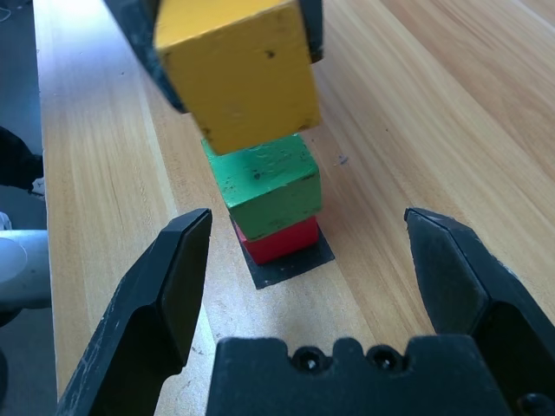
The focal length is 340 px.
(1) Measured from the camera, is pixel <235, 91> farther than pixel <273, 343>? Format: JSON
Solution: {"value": true}
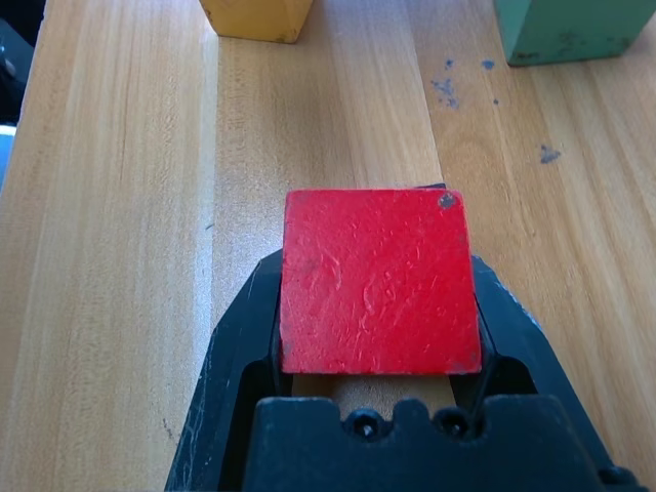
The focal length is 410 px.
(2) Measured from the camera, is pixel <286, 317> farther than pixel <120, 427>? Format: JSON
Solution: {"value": false}
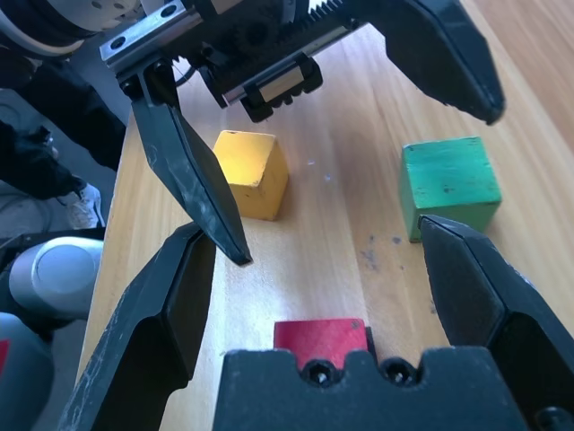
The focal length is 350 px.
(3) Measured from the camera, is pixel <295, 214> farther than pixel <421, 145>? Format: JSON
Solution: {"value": true}
